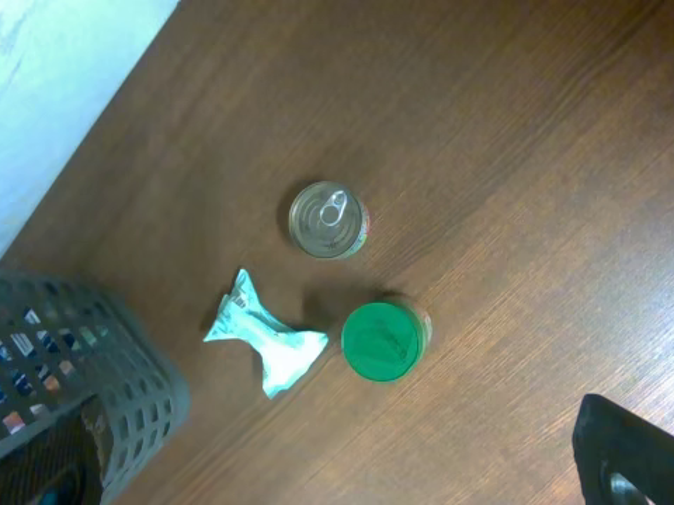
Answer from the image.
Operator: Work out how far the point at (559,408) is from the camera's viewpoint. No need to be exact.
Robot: About 405 millimeters
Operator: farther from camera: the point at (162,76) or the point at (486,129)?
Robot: The point at (162,76)
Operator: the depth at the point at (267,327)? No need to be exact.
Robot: About 456 millimeters
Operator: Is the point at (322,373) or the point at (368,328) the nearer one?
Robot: The point at (368,328)
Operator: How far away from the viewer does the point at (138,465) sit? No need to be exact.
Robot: About 423 millimeters
